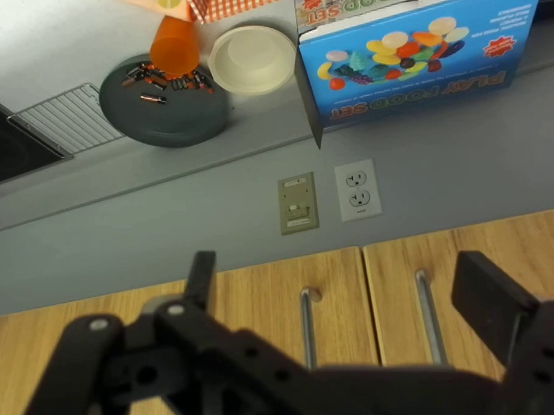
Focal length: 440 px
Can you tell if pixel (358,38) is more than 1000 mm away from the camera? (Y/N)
N.
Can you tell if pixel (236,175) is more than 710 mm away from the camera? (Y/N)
Y.
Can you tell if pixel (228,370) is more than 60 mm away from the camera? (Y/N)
Y.
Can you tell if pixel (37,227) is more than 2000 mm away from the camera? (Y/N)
N.
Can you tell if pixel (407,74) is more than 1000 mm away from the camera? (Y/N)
N.
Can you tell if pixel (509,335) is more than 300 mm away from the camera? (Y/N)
N.
